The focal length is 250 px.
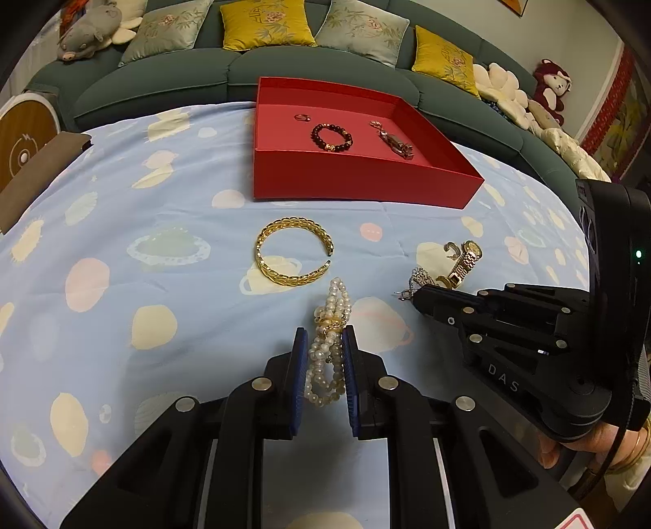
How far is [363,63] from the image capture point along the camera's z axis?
73.1 centimetres

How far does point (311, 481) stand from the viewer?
10.2cm

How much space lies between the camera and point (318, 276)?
0.17 metres

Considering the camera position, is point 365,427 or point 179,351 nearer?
point 365,427

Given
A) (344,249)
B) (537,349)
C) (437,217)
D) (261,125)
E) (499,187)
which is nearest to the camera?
(537,349)

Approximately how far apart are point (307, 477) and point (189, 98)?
980 millimetres

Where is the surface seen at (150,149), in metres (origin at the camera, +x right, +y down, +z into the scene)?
(-0.211, -0.148, 0.220)

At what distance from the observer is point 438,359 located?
157mm

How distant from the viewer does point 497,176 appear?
0.37 metres

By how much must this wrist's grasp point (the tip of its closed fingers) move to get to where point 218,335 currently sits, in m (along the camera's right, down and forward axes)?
(-0.064, 0.002, 0.007)

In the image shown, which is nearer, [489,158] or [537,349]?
[537,349]

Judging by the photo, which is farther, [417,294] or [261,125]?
[261,125]

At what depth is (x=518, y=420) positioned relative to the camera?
0.14 metres

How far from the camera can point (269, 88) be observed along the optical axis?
29.6cm

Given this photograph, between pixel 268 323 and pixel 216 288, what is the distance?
0.138 feet

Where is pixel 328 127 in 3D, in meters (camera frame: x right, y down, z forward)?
(0.002, -0.198, 0.302)

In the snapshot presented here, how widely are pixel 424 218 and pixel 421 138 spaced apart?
0.554 feet

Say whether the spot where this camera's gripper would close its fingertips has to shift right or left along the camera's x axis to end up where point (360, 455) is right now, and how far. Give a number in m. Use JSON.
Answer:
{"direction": "right", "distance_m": 0.019}

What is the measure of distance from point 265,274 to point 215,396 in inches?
3.37

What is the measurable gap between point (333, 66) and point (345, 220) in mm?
816

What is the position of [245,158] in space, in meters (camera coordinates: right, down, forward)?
(-0.084, -0.119, 0.232)

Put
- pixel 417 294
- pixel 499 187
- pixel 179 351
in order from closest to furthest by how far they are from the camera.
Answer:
pixel 179 351, pixel 417 294, pixel 499 187

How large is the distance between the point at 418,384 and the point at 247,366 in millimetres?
107

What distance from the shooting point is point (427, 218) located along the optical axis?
237mm

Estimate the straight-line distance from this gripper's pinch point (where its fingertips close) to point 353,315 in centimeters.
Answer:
3.8

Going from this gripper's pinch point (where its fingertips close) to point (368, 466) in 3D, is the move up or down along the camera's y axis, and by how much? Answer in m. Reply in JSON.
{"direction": "down", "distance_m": 0.076}

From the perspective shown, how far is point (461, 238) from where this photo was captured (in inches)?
9.20
